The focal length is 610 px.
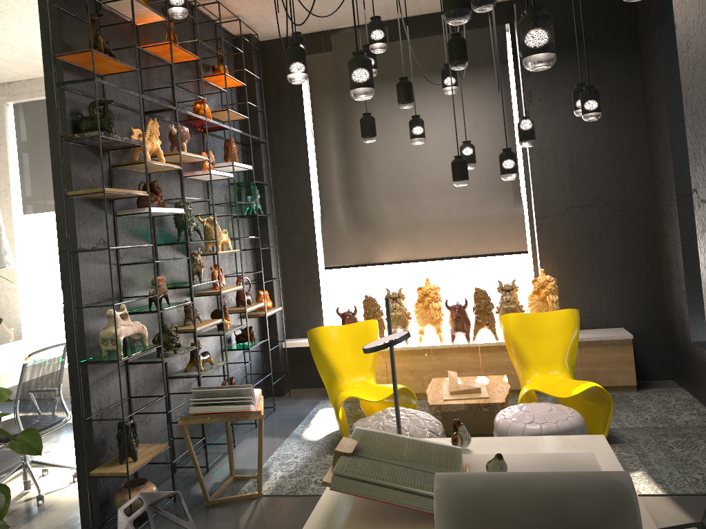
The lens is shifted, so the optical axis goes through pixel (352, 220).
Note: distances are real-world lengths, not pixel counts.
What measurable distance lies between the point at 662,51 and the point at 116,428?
5.18 metres

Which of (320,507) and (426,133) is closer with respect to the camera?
(320,507)

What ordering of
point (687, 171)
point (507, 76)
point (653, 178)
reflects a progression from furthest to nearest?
point (507, 76), point (653, 178), point (687, 171)

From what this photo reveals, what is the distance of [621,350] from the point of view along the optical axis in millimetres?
5539

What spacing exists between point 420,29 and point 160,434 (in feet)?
15.3

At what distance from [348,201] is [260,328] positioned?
1.68 metres

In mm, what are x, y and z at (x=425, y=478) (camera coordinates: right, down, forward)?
(217, 779, 1840)

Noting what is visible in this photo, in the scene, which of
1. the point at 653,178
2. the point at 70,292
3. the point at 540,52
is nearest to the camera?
the point at 540,52

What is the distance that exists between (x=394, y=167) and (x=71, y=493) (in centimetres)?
427

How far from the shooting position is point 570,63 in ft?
19.7

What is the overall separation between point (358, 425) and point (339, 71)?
509cm

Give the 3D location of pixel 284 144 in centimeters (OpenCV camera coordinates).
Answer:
(-77, -85, 684)

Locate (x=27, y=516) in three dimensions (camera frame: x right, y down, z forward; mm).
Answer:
(-1725, 1576, 3237)

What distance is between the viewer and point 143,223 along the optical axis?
14.7 feet

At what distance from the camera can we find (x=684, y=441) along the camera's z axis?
428cm

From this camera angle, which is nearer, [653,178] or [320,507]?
[320,507]

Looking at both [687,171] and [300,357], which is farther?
[300,357]

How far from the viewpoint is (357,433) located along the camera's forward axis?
7.02 feet

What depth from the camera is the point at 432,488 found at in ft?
5.82

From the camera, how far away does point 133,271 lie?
4.31 m

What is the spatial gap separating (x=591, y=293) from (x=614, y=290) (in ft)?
0.72

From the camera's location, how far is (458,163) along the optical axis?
457 cm

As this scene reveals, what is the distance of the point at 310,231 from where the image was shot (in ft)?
22.2
